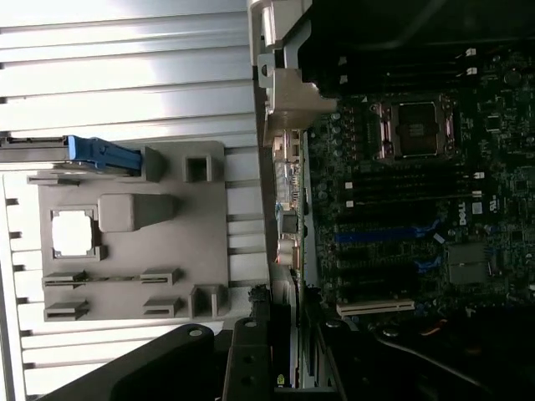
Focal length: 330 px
<question>How many centimetres is the CPU socket from the camera along each axis? The axes are x right, y down, z forward; give signed x, y, z.</question>
<answer>(16.7, -8.2, 36.8)</answer>
